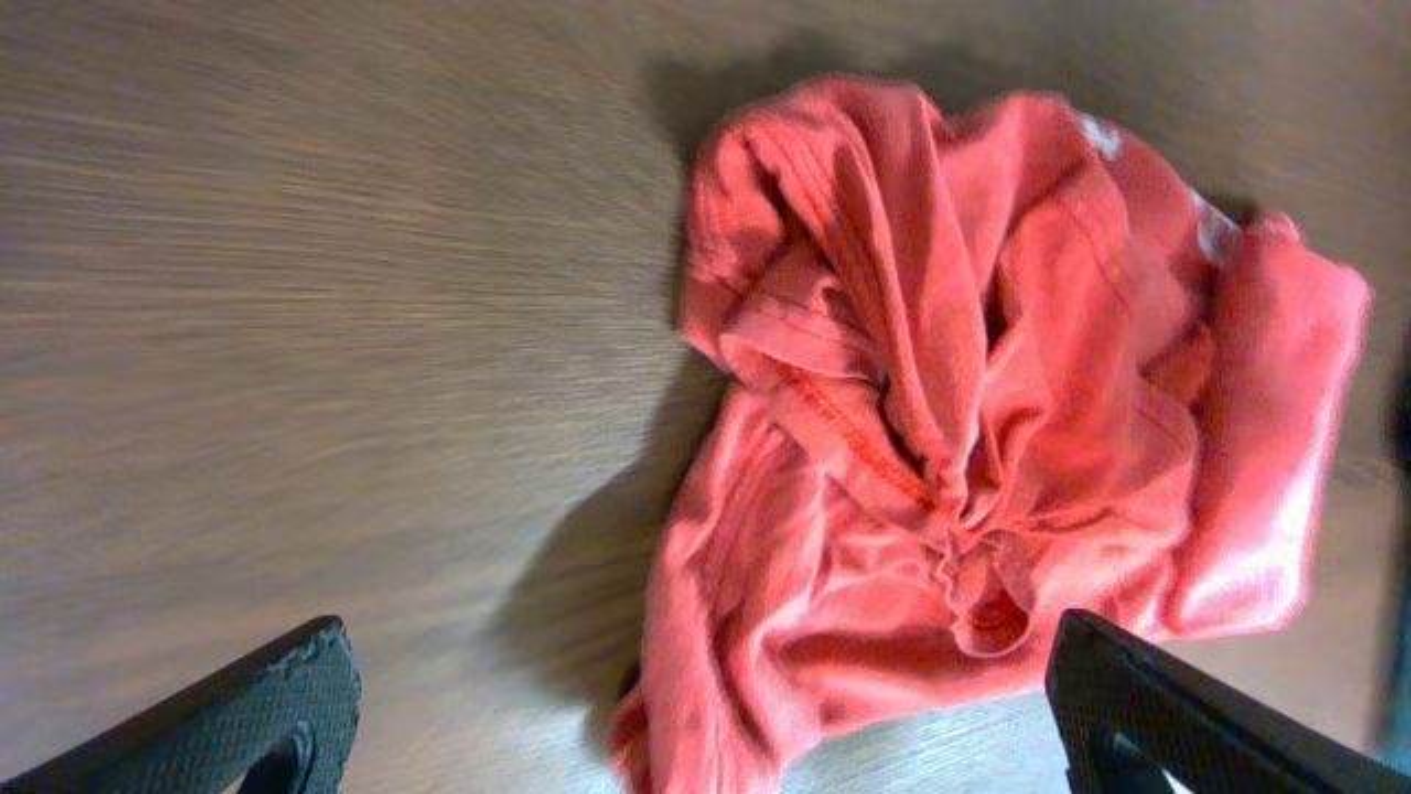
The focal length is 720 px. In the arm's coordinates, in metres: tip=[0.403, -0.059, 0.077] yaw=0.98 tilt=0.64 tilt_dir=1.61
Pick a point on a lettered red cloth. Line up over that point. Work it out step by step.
Lettered red cloth: pixel (1037, 356)
Spot straight below the gripper: (505, 501)
Gap right in the image: about 0.155 m
Gap up in the image: about 0.036 m
Image right, in the arm's axes = (cos(yaw), sin(yaw)) = (cos(0.98), sin(0.98)) = (0.557, 0.830)
Image up, in the arm's axes = (-sin(yaw), cos(yaw)) = (-0.830, 0.557)
Move = gap right * image right + gap up * image up = 0.155 * (0.557, 0.830) + 0.036 * (-0.830, 0.557) = (0.056, 0.149) m
New position = tip + move = (0.403, -0.059) + (0.056, 0.149) = (0.459, 0.090) m
Distance to move = sqrt(0.056^2 + 0.149^2) = 0.159 m
Lined up before the move (within 0.02 m)? 0.159 >= 0.02, so no
